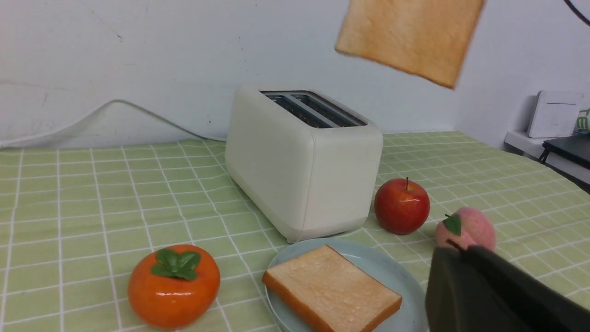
**Guess how far point column 128, row 199 is from the lens. Answer in mm.**
574 millimeters

**which one is more distant point column 458, row 119 or point column 214, row 117**
point column 458, row 119

**Give the depth of point column 327, row 35 relative to the camera. Answer in mm.**
843 millimeters

**In this image, is point column 529, row 302 over 37 millimeters away from the camera? (Y/N)**
Y

